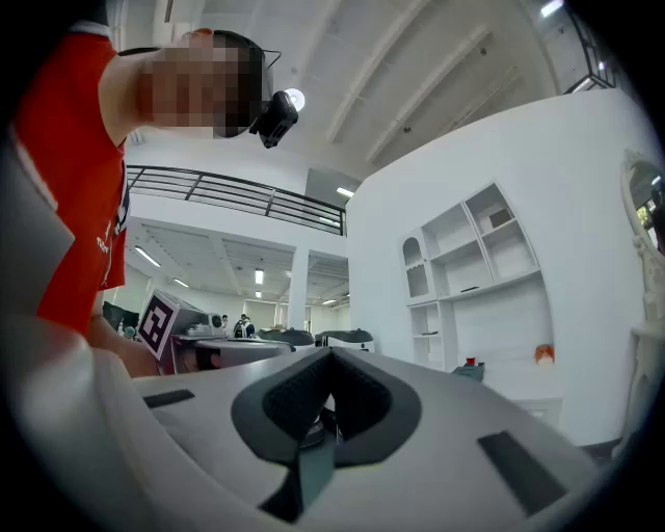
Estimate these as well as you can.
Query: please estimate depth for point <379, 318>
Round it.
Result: 72 in
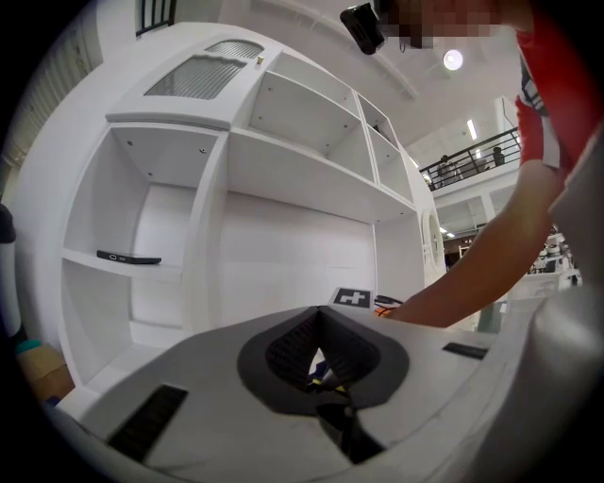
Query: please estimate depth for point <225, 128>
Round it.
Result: 8 in
